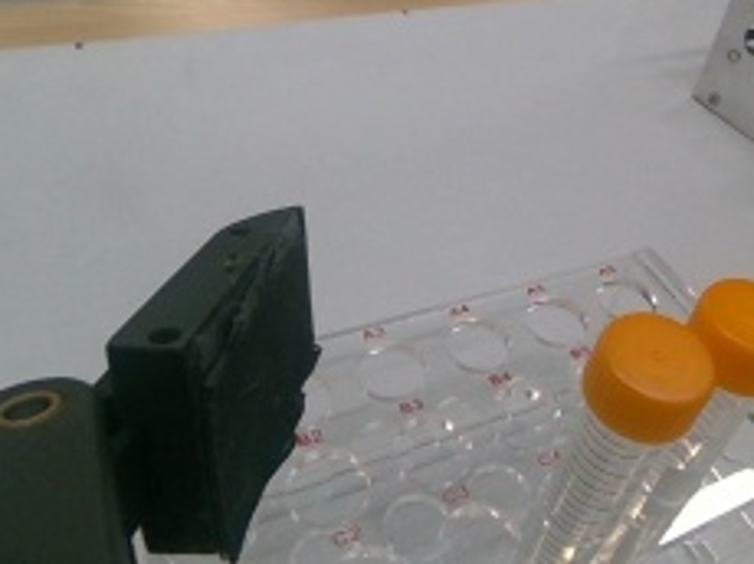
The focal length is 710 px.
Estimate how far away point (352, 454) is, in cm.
15.8
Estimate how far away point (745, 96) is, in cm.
41.7
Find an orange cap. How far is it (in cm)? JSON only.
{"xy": [650, 368], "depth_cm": 11.8}
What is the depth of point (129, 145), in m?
0.335
